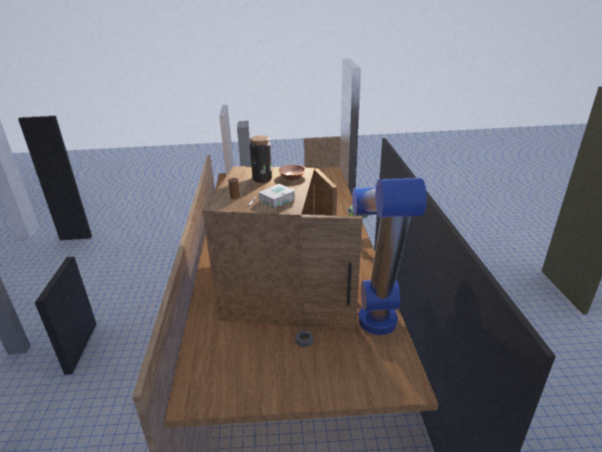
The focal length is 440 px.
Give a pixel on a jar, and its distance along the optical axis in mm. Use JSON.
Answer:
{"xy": [260, 159], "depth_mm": 1405}

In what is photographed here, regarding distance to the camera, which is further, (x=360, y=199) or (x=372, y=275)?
(x=360, y=199)

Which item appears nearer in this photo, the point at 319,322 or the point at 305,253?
the point at 305,253

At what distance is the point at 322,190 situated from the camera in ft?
4.946

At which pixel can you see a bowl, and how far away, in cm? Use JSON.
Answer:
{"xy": [292, 171], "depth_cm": 150.8}

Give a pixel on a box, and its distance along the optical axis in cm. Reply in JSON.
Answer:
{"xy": [277, 196], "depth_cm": 128.7}

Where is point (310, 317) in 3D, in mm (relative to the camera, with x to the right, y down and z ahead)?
(30, 294, 1411)

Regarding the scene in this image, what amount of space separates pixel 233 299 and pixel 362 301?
1.376 ft

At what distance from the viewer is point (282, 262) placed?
1332 mm

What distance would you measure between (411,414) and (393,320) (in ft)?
3.269

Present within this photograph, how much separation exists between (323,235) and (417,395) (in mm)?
510

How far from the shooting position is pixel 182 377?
49.97 inches

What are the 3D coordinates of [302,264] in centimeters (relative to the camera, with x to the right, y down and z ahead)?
(0.4, 11.7, 131.5)

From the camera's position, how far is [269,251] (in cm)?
132.0

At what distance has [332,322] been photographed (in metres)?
1.412

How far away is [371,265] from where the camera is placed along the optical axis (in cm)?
175.6

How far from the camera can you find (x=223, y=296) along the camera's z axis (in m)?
1.430

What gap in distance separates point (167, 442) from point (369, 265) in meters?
0.952

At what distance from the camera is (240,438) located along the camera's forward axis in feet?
6.741
